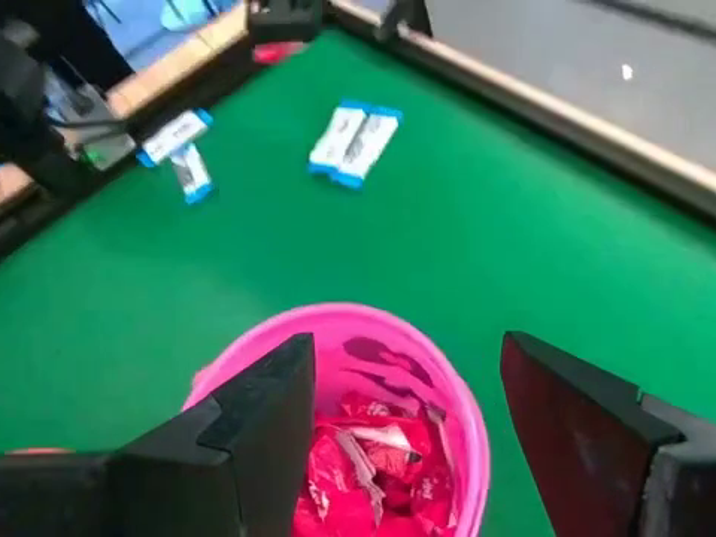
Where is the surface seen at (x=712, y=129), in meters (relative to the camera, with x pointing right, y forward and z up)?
(1.031, 1.363, 0.406)

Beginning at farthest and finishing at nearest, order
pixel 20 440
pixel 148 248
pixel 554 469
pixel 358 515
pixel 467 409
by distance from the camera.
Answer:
pixel 148 248 → pixel 20 440 → pixel 358 515 → pixel 467 409 → pixel 554 469

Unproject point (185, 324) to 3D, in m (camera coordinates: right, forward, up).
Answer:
(-0.149, 0.423, -0.049)

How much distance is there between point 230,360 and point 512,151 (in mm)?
302

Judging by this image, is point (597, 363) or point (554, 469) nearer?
point (554, 469)

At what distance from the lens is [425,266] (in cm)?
38.4

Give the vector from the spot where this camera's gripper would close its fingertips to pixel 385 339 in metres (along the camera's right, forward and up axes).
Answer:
(0.001, 0.145, -0.018)

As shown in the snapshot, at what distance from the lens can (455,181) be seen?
0.421 meters

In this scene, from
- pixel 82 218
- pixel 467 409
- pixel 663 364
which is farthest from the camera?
pixel 82 218

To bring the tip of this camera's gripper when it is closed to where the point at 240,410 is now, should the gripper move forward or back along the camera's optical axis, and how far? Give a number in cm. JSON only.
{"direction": "back", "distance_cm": 3.9}

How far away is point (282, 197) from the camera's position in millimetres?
472

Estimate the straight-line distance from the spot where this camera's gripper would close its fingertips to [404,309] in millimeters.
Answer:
263

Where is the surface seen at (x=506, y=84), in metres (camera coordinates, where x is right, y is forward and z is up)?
(0.139, 0.446, 0.172)

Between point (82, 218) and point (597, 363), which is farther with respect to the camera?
point (82, 218)

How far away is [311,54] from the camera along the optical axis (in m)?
0.592

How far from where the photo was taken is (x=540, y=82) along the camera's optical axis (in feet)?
5.426

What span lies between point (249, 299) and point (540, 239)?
0.799 ft

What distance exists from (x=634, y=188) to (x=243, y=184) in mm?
357

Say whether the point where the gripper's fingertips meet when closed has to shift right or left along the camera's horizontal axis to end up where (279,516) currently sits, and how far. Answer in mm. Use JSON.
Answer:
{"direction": "left", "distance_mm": 26}

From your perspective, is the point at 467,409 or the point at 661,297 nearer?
the point at 467,409

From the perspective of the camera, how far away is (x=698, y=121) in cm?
138.8

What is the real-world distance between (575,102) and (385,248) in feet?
4.756

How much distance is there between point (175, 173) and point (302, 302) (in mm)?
247

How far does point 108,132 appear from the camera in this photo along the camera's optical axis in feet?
1.916

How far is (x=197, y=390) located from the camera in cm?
24.9

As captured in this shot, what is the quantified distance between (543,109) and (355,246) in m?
0.204

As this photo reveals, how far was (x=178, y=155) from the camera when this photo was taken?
21.60 inches
